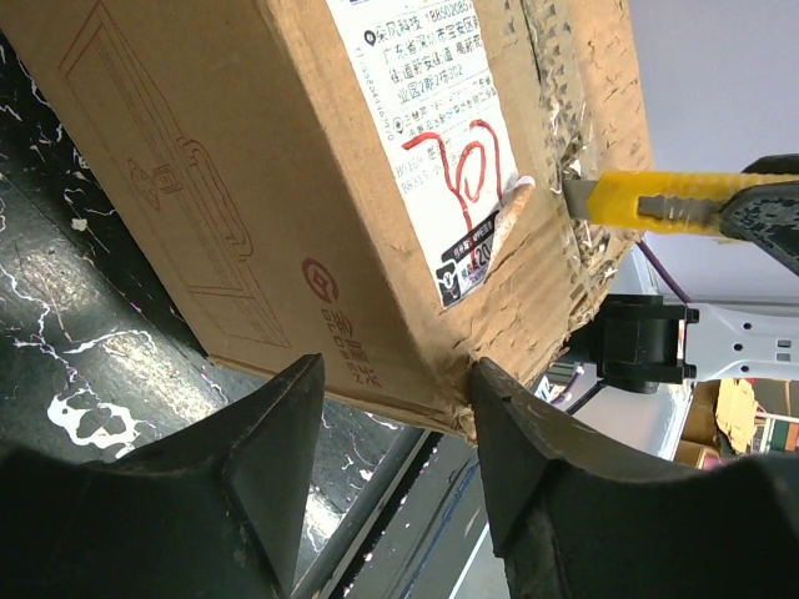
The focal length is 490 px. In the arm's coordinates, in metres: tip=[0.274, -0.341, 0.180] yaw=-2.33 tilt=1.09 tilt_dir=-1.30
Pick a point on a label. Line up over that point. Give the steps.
Label: pixel (417, 53)
Spot straight below the gripper: (395, 367)
Gap right in the image: about -0.016 m, after correcting for the viewing angle (in raw pixels, the point is right of the landing spot)
Gap up in the image: about 0.082 m
Image right, in the arm's axes = (cos(yaw), sin(yaw)) = (cos(-2.33), sin(-2.33)) = (-0.688, -0.725)
Image up, in the arm's axes = (-sin(yaw), cos(yaw)) = (0.725, -0.688)
Move = gap right * image right + gap up * image up = -0.016 * (-0.688, -0.725) + 0.082 * (0.725, -0.688) = (0.070, -0.045) m
Target = tip + move = (0.274, -0.341) + (0.070, -0.045) = (0.344, -0.386) m
Distance to move = sqrt(0.070^2 + (-0.045)^2) = 0.083 m
Lined up before the move (within 0.02 m)? 0.083 >= 0.02, so no
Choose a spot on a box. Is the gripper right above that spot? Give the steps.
Box: pixel (308, 162)
Spot straight below the gripper: (395, 367)
Gap right in the image: about -0.038 m
Gap up in the image: about 0.053 m
Image right, in the arm's axes = (cos(yaw), sin(yaw)) = (cos(-2.33), sin(-2.33)) = (-0.688, -0.725)
Image up, in the arm's axes = (-sin(yaw), cos(yaw)) = (0.725, -0.688)
Move = gap right * image right + gap up * image up = -0.038 * (-0.688, -0.725) + 0.053 * (0.725, -0.688) = (0.065, -0.009) m
Target = tip + move = (0.274, -0.341) + (0.065, -0.009) = (0.339, -0.350) m
Distance to move = sqrt(0.065^2 + (-0.009)^2) = 0.066 m
Lined up (within 0.02 m)? 0.066 >= 0.02, so no
